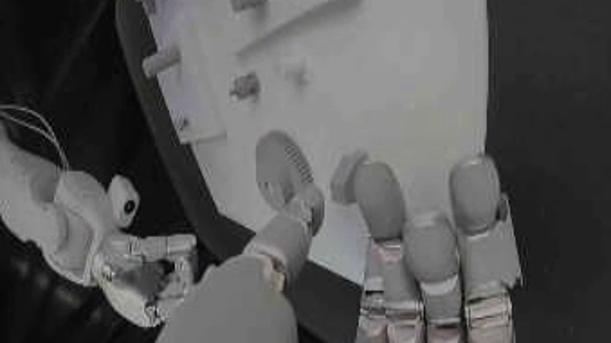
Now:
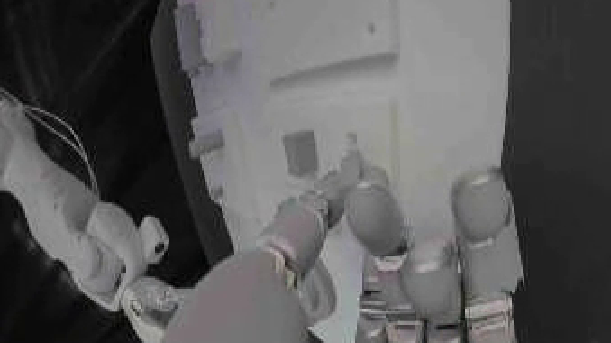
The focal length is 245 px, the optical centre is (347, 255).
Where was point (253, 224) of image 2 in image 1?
[220, 143]
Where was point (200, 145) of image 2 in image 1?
[155, 61]
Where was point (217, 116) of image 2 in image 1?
[172, 31]
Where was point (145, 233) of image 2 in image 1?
[114, 194]
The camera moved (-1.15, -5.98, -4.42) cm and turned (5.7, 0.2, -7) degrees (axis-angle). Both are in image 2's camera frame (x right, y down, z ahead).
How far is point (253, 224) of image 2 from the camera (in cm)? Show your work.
In image 1: (220, 143)
Lens distortion: too large to triangulate
Depth by eye ~ 29.2 cm
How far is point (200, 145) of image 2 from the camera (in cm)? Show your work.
In image 1: (155, 61)
Lens distortion: too large to triangulate
Depth by eye ~ 21.6 cm
